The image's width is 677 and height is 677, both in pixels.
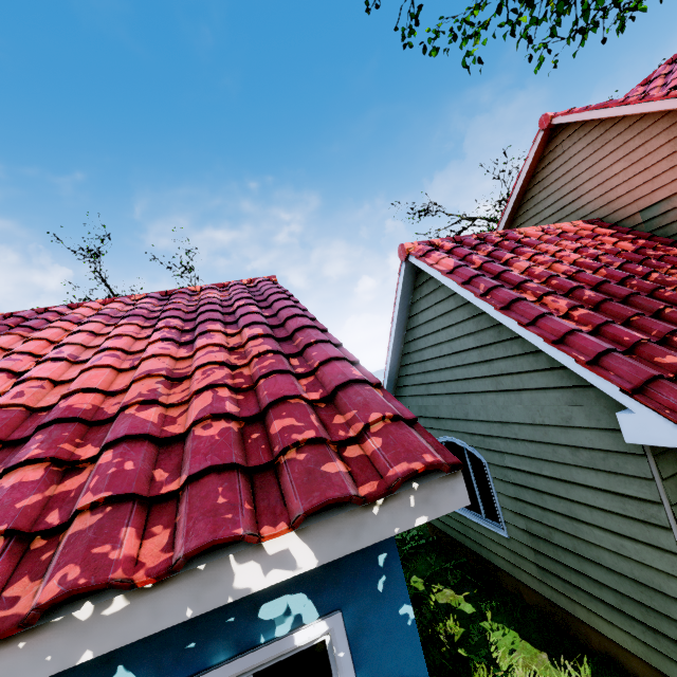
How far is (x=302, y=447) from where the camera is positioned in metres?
2.10

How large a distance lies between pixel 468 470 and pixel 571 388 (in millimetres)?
3187

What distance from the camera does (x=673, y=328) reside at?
13.1ft

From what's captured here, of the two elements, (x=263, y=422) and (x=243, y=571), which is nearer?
(x=243, y=571)

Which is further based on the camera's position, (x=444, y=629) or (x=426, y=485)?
(x=444, y=629)

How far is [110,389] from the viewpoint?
312 cm

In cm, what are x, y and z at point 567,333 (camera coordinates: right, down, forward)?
(269, -6, 397)

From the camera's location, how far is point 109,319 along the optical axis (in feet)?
17.1

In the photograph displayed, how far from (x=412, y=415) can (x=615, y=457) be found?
3.04m

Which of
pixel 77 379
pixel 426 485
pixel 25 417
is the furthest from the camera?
pixel 77 379

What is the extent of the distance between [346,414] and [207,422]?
3.27ft

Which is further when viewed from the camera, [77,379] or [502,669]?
[502,669]

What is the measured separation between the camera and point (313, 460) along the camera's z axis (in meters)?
1.98

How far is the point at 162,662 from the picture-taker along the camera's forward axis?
6.49 ft

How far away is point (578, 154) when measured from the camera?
8281 mm

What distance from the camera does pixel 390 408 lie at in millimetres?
2406

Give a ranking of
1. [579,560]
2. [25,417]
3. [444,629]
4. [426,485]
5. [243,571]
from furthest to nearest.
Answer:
[444,629], [579,560], [25,417], [426,485], [243,571]

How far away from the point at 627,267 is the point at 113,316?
27.7 ft

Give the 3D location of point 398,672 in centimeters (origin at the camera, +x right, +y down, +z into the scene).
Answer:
(41, 226, 229)

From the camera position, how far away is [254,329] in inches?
162

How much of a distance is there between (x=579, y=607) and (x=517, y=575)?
1162 millimetres

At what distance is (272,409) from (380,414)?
0.82 metres

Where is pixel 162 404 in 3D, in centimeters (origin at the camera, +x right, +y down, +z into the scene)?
(-146, 55, 280)
